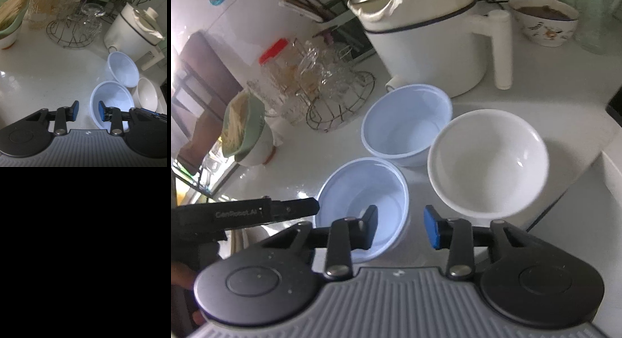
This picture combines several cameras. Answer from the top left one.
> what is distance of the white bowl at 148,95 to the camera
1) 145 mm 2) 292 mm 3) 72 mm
2) 292 mm
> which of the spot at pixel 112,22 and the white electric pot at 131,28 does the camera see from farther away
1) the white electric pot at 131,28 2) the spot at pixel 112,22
2) the spot at pixel 112,22
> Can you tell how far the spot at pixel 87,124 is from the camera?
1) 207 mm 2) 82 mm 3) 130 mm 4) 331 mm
1) 207 mm
